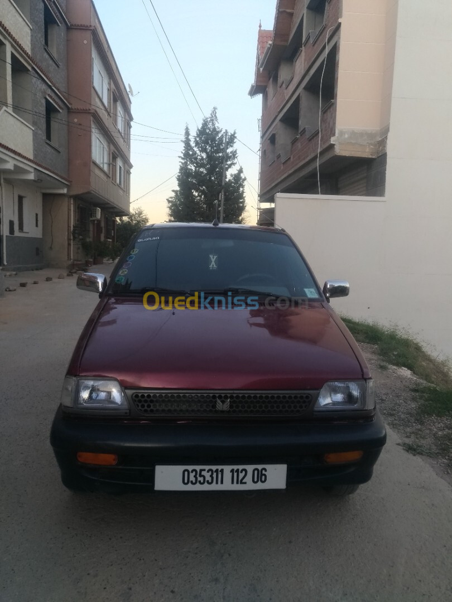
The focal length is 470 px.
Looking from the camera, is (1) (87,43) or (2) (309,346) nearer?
(2) (309,346)

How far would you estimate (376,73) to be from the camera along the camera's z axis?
32.9ft

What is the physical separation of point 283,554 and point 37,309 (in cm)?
810

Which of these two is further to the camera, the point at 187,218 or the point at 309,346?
the point at 187,218

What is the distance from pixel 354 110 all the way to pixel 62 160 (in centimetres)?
1129

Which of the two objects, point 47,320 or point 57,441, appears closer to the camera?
point 57,441

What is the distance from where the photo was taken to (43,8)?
15086 mm

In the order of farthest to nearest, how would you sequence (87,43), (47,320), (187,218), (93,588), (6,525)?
1. (187,218)
2. (87,43)
3. (47,320)
4. (6,525)
5. (93,588)

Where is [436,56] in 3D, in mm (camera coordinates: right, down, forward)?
(4205, -4908, 9500)

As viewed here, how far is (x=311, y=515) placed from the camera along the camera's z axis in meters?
2.64

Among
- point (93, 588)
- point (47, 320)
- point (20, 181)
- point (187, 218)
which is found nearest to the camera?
point (93, 588)

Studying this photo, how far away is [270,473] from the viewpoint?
7.43 feet

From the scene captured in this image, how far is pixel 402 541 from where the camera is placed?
2439 mm

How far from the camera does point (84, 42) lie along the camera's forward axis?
17.6 m

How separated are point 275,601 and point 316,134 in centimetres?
1174

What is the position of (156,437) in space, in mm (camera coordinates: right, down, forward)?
(-322, 632, 2197)

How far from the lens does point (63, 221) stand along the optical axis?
17.8 m

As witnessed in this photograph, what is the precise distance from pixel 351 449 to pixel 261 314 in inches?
41.3

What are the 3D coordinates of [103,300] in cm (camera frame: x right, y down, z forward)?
(-86, -1, 334)

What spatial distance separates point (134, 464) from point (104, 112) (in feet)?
69.4

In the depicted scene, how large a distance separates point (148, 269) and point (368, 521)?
2.21 m

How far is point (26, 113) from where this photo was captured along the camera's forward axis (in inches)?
553

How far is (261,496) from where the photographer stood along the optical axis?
2.82 metres
